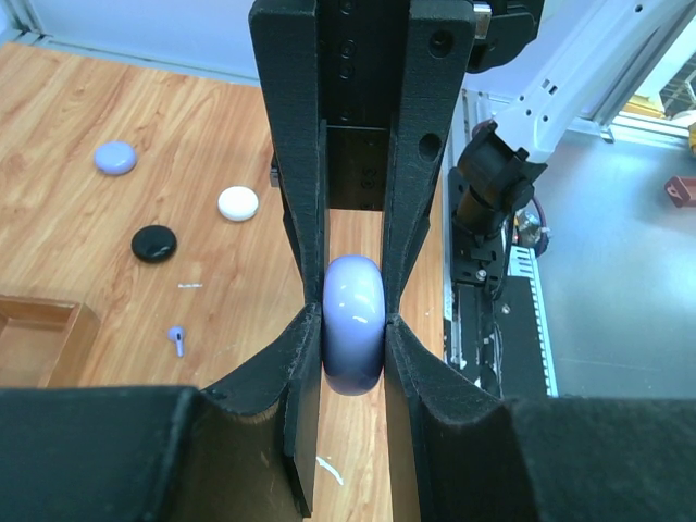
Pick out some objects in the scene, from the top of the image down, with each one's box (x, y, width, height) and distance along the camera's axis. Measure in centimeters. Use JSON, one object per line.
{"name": "lavender round object", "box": [95, 141, 42, 35], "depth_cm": 54.2}
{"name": "white round object", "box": [217, 186, 42, 36], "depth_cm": 53.2}
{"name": "black round object", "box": [132, 225, 45, 38], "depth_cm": 48.2}
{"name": "brown wooden box", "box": [0, 296, 99, 91], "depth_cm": 42.0}
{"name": "small purple spoon", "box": [167, 326, 18, 32], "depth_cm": 43.5}

